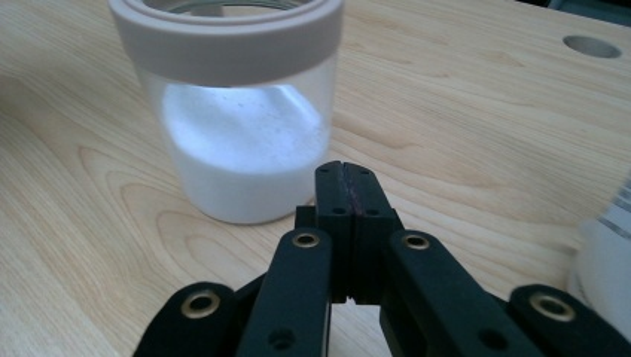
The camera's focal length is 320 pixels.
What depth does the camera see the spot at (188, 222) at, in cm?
15.3 cm
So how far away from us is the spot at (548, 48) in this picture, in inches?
11.9 in
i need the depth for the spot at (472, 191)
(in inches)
6.9 in
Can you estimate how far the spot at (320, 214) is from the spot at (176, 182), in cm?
11.8 cm
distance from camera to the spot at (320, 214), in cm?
8.0 cm
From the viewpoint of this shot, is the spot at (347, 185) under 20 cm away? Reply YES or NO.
YES
